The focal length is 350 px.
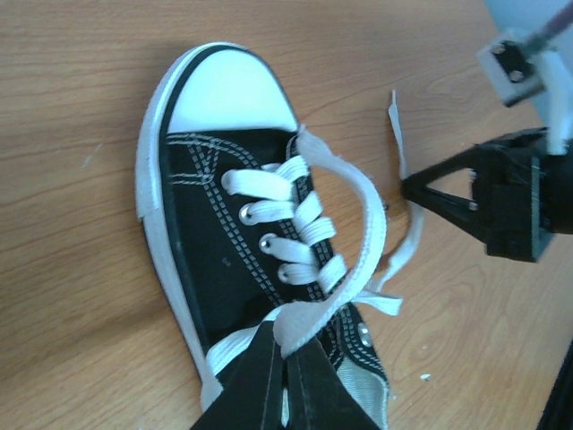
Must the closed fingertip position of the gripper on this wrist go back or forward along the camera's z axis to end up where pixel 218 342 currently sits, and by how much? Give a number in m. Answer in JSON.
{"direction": "forward", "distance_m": 0.048}

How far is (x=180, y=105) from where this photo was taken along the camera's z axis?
0.519 feet

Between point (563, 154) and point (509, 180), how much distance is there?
0.106 feet

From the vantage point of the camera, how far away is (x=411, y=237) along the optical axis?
0.915ft

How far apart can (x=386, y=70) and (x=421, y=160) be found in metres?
0.092

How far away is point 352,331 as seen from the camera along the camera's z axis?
0.137 metres

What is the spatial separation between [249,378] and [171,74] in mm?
146

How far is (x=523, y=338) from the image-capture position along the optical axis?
0.334 meters

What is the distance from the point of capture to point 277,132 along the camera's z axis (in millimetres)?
173

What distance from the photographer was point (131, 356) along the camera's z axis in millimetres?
151

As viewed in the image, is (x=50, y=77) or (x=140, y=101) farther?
(x=140, y=101)

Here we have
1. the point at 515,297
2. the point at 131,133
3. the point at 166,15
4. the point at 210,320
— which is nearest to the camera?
the point at 210,320

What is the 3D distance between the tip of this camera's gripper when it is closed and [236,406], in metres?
0.040

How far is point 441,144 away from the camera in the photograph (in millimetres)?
347

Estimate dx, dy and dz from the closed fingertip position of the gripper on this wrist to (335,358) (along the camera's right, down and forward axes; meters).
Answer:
(0.020, 0.022, 0.045)

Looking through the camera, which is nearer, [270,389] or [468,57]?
[270,389]

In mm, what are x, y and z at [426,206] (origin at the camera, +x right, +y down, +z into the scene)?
(111, -8, 271)

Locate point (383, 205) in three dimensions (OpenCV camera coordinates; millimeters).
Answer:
(78, -9, 271)

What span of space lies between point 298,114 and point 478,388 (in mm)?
255

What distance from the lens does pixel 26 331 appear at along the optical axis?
0.134m

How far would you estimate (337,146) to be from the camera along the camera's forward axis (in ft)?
0.855

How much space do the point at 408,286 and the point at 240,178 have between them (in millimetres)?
175

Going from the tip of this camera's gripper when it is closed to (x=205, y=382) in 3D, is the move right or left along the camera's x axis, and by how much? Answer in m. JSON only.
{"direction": "left", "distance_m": 0.034}

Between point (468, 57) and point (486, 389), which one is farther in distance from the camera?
point (468, 57)

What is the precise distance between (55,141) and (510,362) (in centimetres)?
38.2

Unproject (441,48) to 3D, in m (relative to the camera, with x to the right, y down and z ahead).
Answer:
(0.186, -0.197, 0.407)

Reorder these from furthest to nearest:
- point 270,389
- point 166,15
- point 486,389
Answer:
point 486,389
point 166,15
point 270,389
